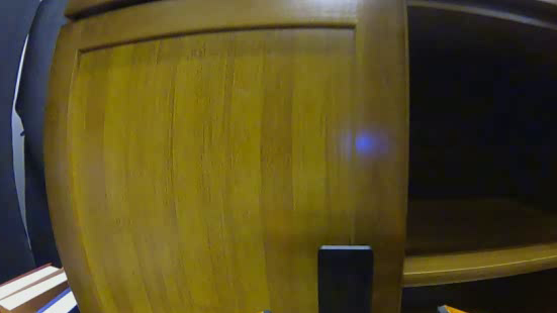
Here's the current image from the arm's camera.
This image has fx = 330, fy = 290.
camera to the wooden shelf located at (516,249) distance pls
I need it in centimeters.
19.7 cm.

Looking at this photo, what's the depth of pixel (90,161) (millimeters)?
204 mm.

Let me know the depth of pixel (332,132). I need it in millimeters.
183 mm.

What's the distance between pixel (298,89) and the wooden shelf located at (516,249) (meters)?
0.219 m.

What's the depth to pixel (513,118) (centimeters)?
41.4 cm.

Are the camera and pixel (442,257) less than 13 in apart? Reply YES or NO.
YES.

